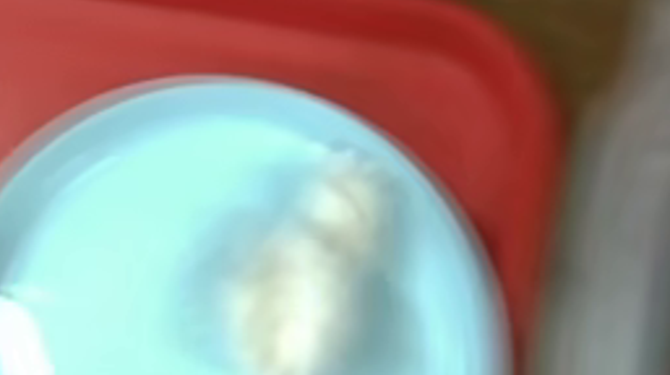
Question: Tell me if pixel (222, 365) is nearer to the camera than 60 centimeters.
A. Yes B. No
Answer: A.

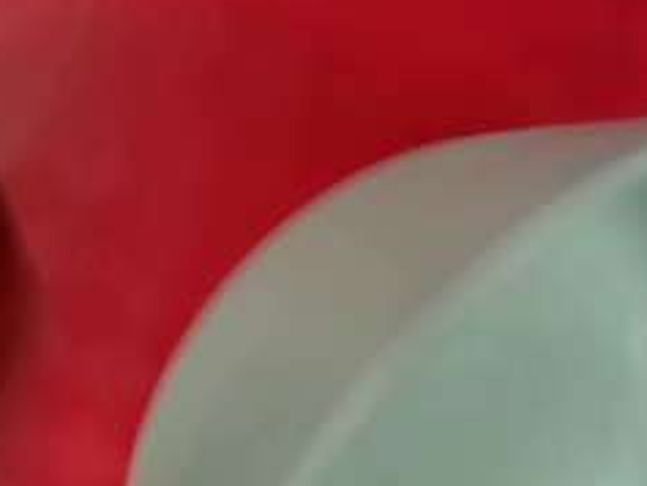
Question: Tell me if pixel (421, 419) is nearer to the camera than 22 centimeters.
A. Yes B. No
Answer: A.

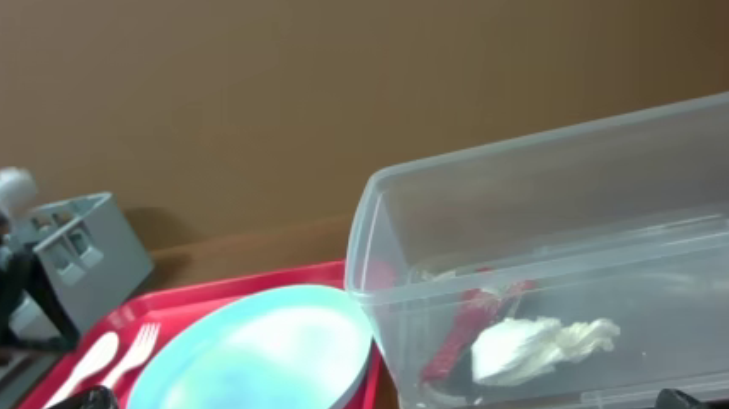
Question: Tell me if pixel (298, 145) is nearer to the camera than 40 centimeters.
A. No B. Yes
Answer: A.

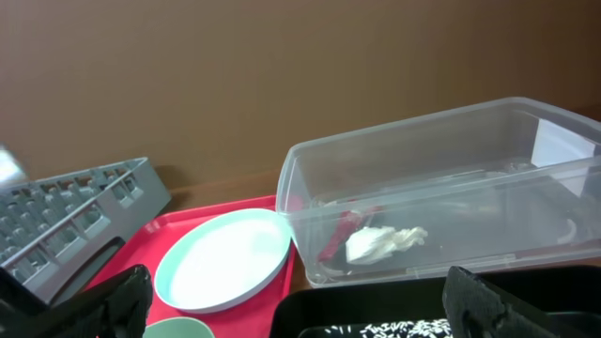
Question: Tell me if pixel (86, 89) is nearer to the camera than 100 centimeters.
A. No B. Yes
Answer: B.

